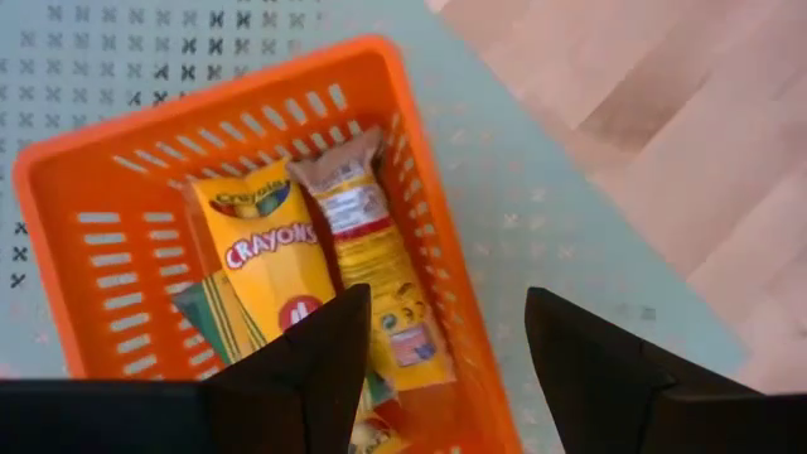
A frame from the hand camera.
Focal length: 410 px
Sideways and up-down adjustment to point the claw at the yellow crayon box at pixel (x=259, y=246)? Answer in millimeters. The sideways and vertical offset from the gripper's axis to the yellow crayon box at pixel (x=259, y=246) is 58 mm to the left and 6 mm up.
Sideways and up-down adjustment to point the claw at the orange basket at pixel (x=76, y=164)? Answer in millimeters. The sideways and vertical offset from the gripper's axis to the orange basket at pixel (x=76, y=164) is 105 mm to the left and 34 mm up.
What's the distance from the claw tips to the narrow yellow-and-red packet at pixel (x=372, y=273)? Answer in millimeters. The straight-line distance between the gripper tips and the narrow yellow-and-red packet at pixel (x=372, y=273) is 35 mm.
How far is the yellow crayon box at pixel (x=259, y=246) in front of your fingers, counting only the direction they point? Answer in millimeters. The approach depth from the fingertips to the yellow crayon box at pixel (x=259, y=246) is about 24 mm.
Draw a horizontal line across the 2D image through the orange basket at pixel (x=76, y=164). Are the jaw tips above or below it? The jaw tips appear below the orange basket at pixel (x=76, y=164) in the 2D image.
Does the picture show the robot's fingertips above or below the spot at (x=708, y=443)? The robot's fingertips appear above the spot at (x=708, y=443) in the picture.
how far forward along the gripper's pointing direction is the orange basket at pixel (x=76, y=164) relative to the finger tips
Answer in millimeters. In the gripper's forward direction, the gap from the tips to the orange basket at pixel (x=76, y=164) measures 18 mm.
